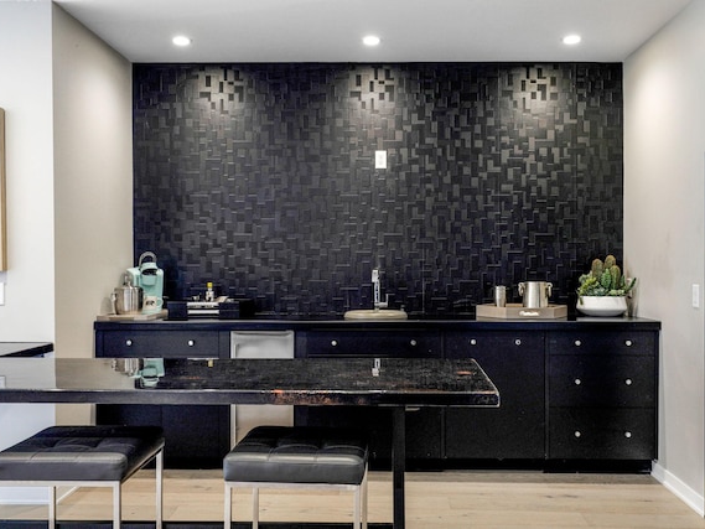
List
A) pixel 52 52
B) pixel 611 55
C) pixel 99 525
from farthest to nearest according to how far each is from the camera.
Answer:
pixel 611 55 > pixel 52 52 > pixel 99 525

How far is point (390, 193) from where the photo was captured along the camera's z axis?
4517 millimetres

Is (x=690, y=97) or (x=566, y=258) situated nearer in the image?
(x=690, y=97)

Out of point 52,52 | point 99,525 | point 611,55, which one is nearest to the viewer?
point 99,525

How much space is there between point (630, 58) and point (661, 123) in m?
0.70

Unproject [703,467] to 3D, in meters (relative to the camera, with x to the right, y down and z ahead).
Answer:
(1.77, 1.03, 3.35)

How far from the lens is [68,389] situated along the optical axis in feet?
6.62

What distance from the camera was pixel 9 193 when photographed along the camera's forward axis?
3.47 m

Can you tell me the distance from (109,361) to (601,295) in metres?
2.97

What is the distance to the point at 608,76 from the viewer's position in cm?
449

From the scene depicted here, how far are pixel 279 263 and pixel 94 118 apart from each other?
147 cm

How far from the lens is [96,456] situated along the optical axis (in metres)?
2.17

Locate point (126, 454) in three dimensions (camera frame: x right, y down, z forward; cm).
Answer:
(-75, 63, 221)

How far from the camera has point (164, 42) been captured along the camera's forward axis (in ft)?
13.6

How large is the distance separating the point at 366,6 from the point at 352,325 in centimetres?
179

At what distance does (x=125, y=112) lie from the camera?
4458mm

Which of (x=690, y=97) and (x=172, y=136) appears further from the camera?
(x=172, y=136)

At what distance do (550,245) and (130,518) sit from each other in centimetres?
305

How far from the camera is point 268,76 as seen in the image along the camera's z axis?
179 inches

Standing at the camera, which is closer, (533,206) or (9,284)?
(9,284)

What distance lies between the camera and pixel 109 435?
237 centimetres

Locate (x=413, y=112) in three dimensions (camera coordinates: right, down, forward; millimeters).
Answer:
(412, -1034, 4508)

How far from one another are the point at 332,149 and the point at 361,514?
280 cm
